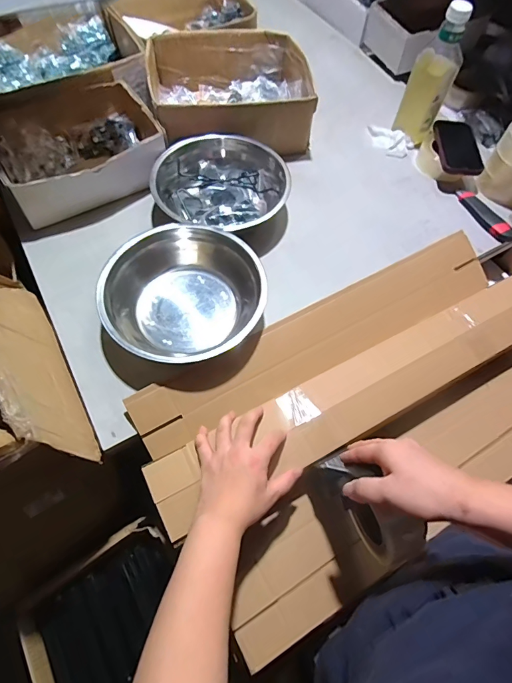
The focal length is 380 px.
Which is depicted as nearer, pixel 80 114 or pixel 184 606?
pixel 184 606

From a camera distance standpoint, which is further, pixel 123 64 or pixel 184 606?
pixel 123 64

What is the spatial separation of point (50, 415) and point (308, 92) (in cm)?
79.8

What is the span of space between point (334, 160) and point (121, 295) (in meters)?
0.60

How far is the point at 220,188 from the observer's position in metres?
0.72

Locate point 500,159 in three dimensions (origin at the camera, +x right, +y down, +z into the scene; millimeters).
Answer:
(487, -363, 763)

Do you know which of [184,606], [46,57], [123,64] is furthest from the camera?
[46,57]

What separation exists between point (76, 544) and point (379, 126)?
1.10 meters

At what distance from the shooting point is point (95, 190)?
693mm

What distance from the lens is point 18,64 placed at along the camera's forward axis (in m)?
0.88

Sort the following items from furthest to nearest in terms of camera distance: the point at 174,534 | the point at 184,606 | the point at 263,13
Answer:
the point at 263,13 > the point at 174,534 > the point at 184,606

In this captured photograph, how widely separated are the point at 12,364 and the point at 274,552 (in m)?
0.43

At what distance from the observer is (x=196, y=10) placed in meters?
1.09

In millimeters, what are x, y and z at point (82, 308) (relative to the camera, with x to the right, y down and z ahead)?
(-294, -56, 646)

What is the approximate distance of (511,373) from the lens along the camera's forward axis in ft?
2.12

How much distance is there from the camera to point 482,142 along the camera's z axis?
91.5cm

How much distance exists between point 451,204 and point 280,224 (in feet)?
1.18

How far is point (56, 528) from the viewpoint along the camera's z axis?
673mm

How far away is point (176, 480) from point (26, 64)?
3.308 feet

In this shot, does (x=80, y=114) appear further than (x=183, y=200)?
Yes

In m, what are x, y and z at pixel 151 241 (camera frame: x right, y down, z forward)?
(-0.166, -0.159, 0.606)

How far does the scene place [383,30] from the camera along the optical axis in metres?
1.00

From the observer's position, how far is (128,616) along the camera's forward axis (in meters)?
0.66
